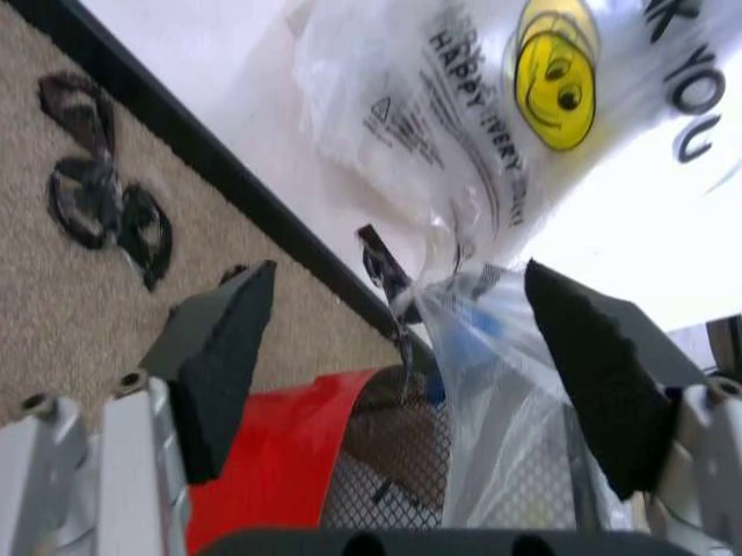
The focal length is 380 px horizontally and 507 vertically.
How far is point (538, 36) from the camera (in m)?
0.293
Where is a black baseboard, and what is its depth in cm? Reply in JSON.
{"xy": [75, 31], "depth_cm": 33.9}
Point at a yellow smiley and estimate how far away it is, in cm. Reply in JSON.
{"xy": [558, 37], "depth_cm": 29.4}
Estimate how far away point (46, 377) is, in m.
0.298
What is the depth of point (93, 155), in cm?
35.3
